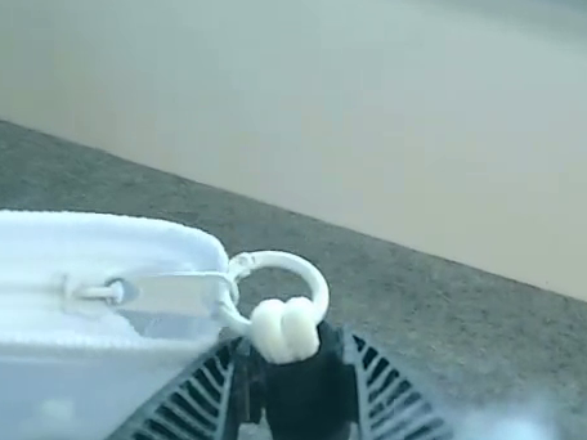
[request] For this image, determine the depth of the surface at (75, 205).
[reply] approx. 48.3 centimeters
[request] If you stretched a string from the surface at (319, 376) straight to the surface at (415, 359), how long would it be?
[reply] approx. 28.6 centimeters
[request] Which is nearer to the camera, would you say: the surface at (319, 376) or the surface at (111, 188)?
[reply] the surface at (319, 376)
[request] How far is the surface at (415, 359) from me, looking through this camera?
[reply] approx. 38.6 centimeters
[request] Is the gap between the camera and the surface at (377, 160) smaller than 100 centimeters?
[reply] yep
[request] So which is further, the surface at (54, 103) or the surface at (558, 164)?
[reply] the surface at (54, 103)
